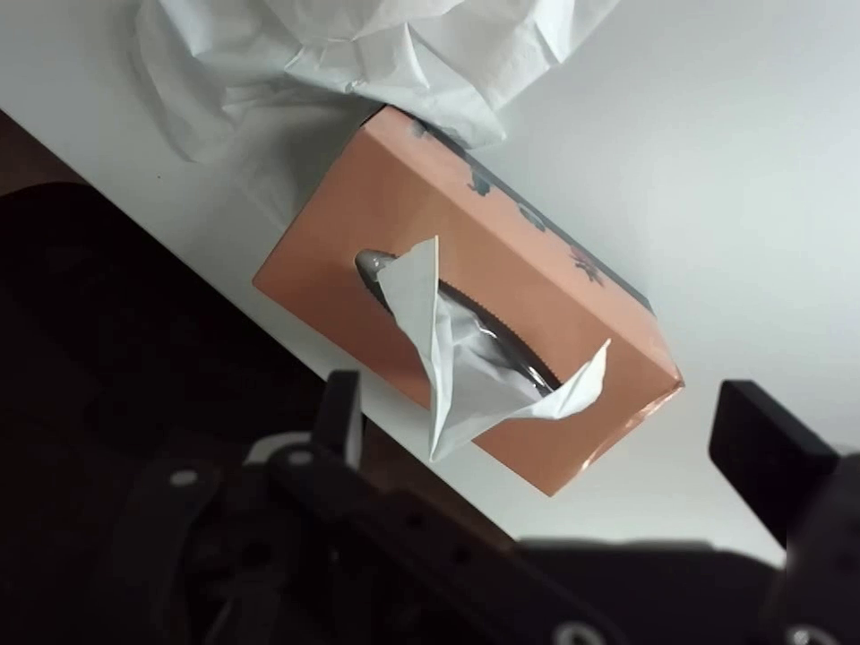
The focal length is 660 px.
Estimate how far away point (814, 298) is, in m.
0.472
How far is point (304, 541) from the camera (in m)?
0.114
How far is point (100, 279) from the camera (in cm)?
66.2
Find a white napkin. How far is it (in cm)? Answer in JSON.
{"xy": [439, 56], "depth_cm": 42.2}
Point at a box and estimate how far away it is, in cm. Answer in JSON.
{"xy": [403, 193], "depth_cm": 34.8}
